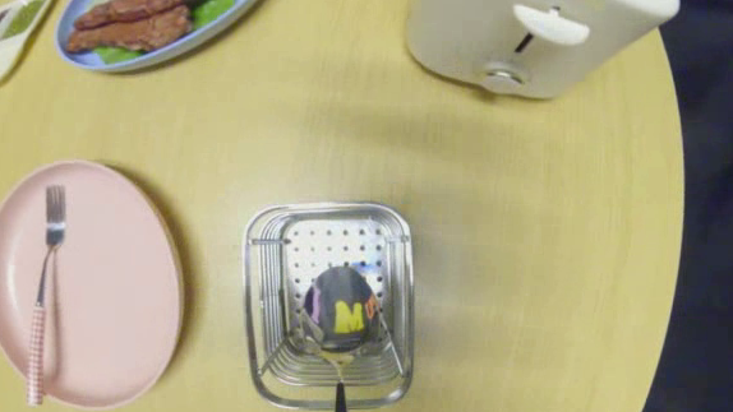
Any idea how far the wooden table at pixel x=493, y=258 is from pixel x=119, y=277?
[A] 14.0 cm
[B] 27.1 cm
B

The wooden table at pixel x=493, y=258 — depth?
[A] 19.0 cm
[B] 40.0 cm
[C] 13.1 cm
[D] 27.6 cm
D

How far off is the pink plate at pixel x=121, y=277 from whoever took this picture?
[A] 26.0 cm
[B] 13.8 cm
A

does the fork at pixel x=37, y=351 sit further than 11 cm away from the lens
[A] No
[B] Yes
B

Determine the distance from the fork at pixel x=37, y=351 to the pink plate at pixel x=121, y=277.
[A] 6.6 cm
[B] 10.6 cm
B

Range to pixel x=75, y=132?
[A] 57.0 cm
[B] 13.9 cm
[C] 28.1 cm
C

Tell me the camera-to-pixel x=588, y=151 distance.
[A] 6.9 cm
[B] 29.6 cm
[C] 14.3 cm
B

